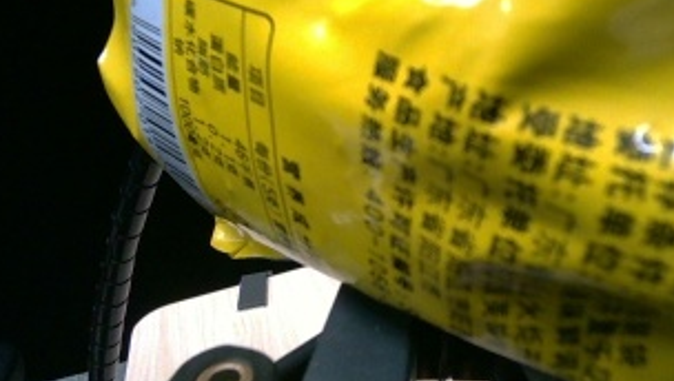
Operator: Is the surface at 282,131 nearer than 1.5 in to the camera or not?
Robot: No.
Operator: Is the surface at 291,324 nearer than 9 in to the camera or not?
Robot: No.
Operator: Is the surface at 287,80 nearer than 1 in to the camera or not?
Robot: No.
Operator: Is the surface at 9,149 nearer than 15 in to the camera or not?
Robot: No.
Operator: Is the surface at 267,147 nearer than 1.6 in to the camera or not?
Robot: No.
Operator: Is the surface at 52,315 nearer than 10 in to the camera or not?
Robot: No.
